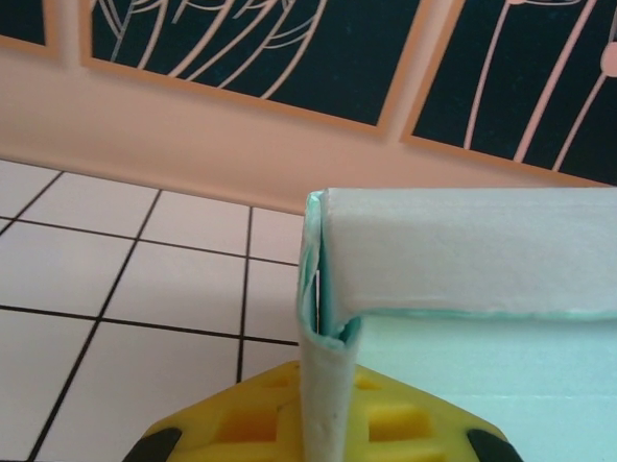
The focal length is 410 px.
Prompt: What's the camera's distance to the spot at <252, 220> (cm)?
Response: 44.6cm

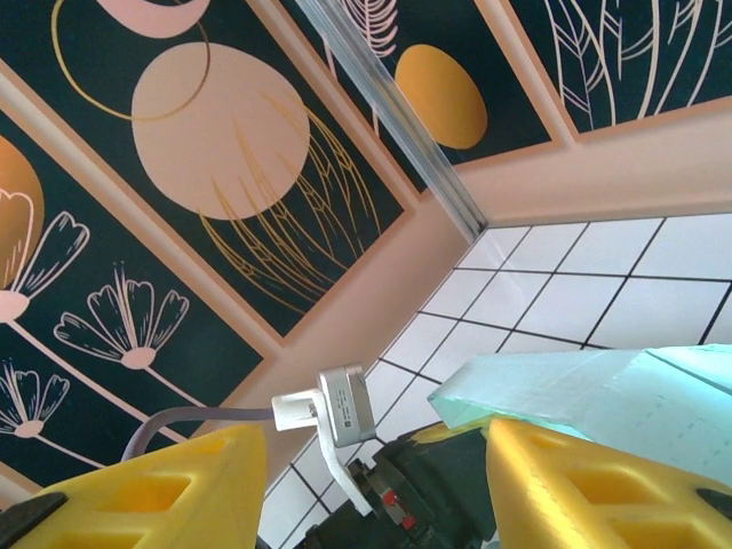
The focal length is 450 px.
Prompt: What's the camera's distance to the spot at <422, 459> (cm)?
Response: 24.2cm

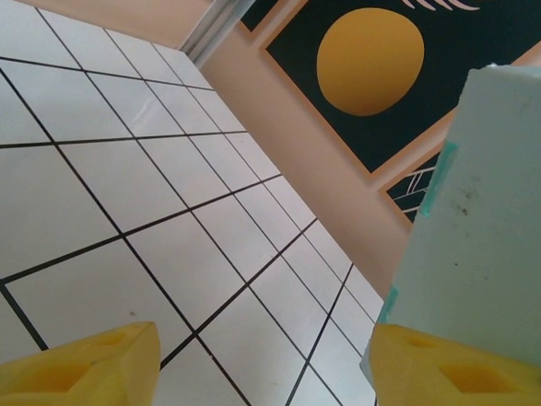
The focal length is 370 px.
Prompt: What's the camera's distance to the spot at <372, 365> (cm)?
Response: 9.4cm

